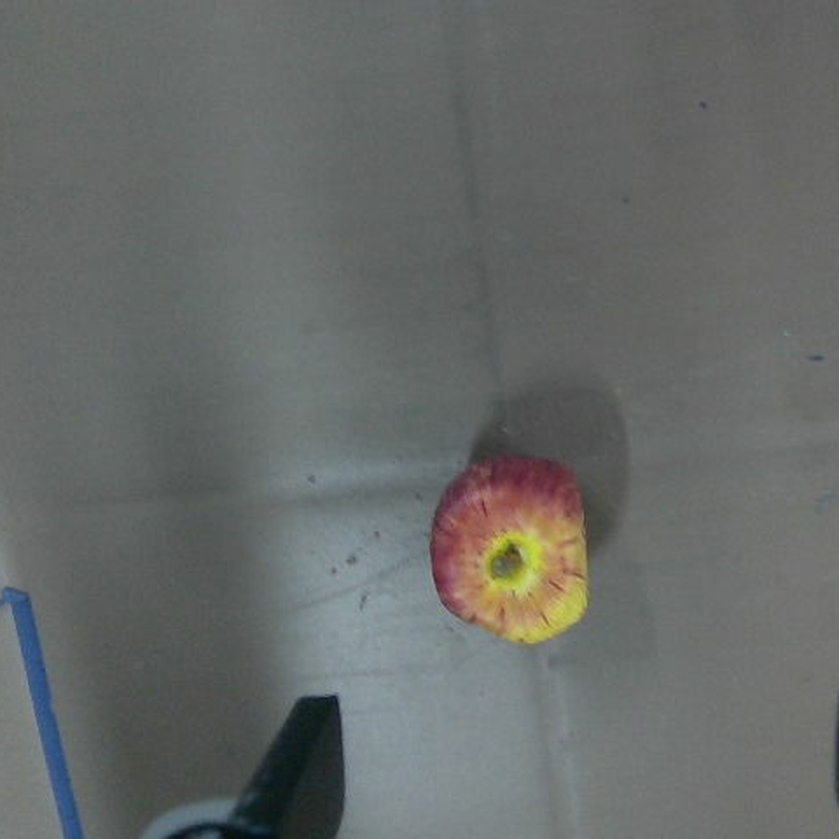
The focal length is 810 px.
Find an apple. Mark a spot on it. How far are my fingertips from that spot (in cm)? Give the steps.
Where the fingertips would meet: at (584, 712), depth ≈ 16.0 cm
Apple: at (507, 528), depth ≈ 29.3 cm
Forward = object depth − fingertip depth = 29.3 − 16.0 = 13.3 cm
Right of the fingertips ≈ -1.8 cm
Down from the fingertips ≈ -1.8 cm
Distance = √(forward² + right² + down²) = √(13.3² + (-1.8)² + (-1.8)²) = 13.5 cm
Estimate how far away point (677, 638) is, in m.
0.361
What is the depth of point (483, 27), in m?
0.327
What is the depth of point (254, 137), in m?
0.337
